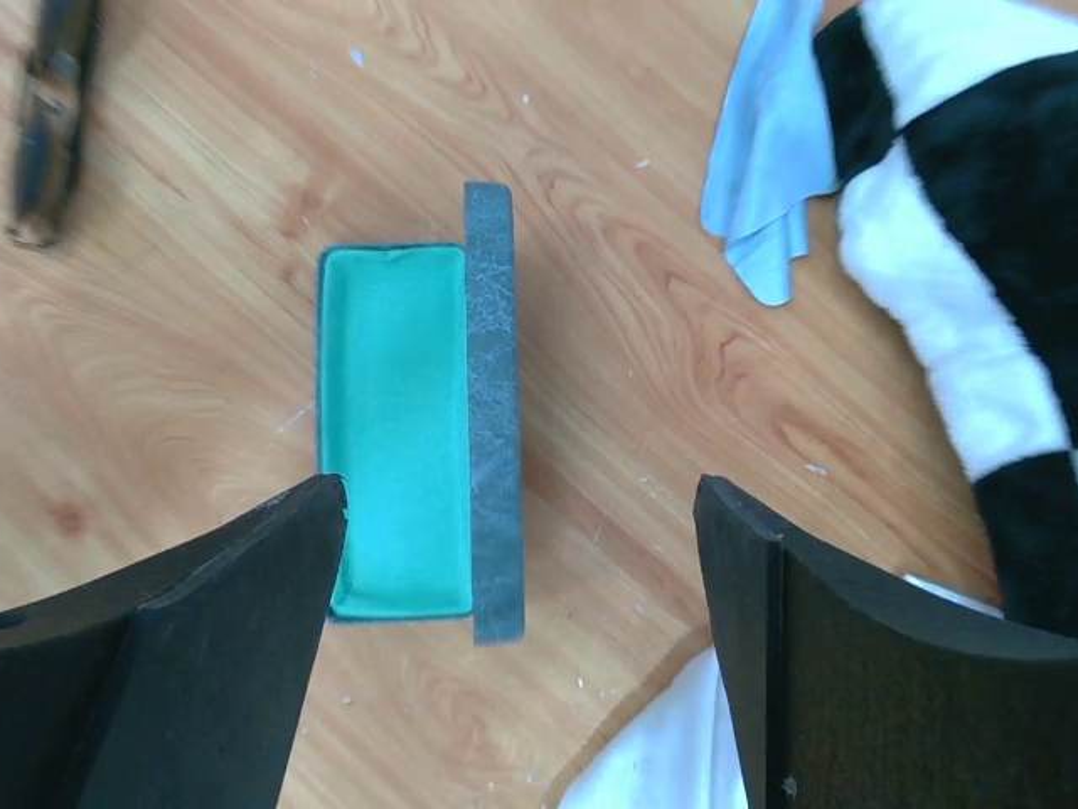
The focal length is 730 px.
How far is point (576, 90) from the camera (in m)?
0.350
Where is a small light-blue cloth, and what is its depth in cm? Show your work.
Location: (763, 152)
Endpoints: (715, 137), (834, 161)
Size in the image = √((834 - 715)² + (161 - 137)²) = 121 px
True size ≈ 5.6 cm
Depth = focal length · true size / size in the image = 730 · 5.6 / 121 = 33.8 cm
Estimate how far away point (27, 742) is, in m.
0.060
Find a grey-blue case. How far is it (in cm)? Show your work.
Location: (394, 428)
Endpoints: (412, 245), (425, 619)
Size in the image = √((425 - 412)² + (619 - 245)²) = 374 px
True size ≈ 16.2 cm
Depth = focal length · true size / size in the image = 730 · 16.2 / 374 = 31.6 cm
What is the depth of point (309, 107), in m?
0.341
